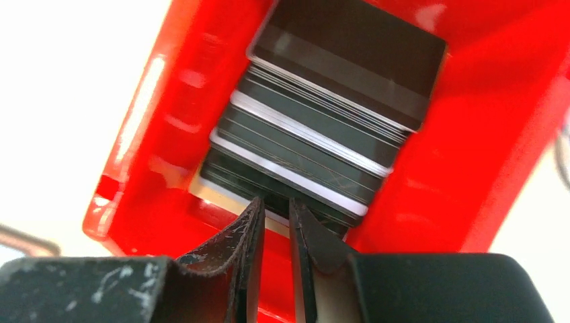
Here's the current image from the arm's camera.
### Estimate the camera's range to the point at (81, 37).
Approx. 6.3 inches

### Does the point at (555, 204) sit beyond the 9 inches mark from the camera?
No

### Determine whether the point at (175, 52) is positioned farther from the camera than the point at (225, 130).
No

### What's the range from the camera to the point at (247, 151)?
Approx. 5.9 inches

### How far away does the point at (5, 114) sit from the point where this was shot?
Approx. 6.5 inches

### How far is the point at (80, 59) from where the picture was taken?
Approx. 6.3 inches

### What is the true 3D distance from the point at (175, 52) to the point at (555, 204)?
Approx. 8.3 inches

